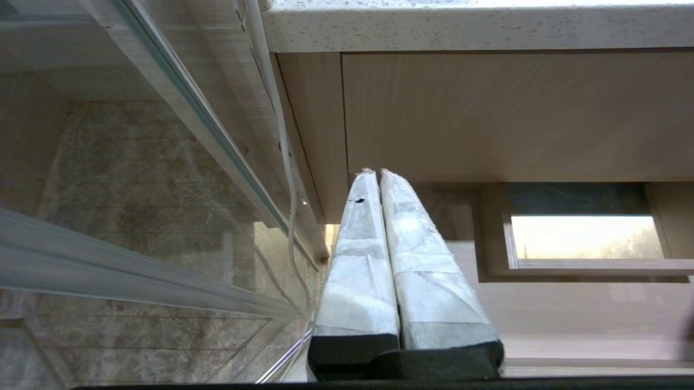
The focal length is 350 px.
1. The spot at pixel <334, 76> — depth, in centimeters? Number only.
33.1
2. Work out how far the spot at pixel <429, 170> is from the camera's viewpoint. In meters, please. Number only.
0.537
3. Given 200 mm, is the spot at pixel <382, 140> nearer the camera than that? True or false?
False.
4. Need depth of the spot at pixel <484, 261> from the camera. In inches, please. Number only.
28.0
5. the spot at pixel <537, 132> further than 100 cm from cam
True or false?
False.
